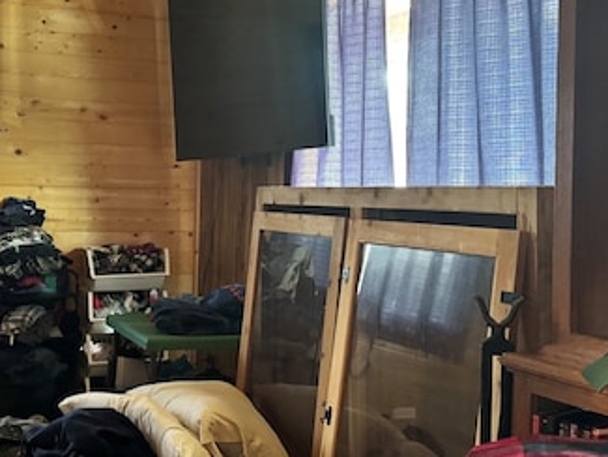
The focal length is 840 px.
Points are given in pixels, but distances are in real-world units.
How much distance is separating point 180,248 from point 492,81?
101 inches

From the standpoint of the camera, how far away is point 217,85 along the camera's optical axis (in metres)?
3.40

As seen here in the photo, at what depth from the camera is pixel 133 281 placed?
3.97 metres

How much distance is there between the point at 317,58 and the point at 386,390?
3.76 feet

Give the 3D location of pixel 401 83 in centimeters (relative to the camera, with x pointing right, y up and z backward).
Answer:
(32, 48, -277)

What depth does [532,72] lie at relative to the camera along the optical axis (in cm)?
221

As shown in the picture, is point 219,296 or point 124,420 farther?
point 219,296

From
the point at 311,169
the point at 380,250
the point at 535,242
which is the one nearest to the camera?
the point at 535,242

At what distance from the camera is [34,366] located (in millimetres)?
3742

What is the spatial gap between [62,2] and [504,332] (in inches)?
131

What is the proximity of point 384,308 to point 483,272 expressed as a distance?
0.37m

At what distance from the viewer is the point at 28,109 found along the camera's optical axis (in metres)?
4.12

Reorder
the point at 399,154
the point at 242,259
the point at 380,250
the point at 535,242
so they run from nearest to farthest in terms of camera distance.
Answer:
1. the point at 535,242
2. the point at 380,250
3. the point at 399,154
4. the point at 242,259

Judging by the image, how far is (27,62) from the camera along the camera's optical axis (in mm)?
4104

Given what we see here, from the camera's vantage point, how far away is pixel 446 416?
6.03 ft

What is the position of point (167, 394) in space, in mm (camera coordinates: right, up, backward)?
(-380, -457, -2324)

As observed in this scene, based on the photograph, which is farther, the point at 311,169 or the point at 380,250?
the point at 311,169

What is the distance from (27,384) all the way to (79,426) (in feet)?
5.64

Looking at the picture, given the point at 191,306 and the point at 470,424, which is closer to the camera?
the point at 470,424

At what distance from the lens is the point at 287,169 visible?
3.43 meters

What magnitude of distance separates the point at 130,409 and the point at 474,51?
1.38m

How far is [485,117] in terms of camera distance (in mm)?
2341

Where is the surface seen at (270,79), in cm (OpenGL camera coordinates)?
(-12, 54, -298)
